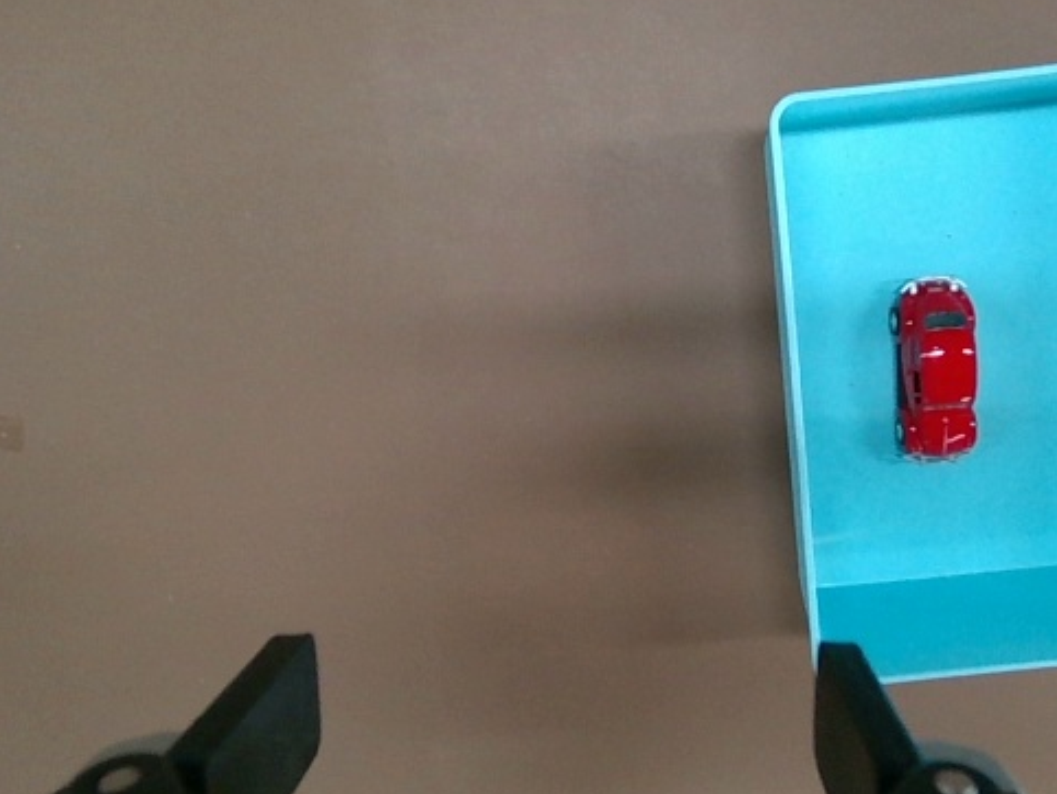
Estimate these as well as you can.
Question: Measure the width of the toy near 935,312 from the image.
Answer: About 4.5 cm.

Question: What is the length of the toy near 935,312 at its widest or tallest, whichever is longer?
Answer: About 11.0 cm.

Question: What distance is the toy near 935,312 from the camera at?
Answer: About 49.7 cm.

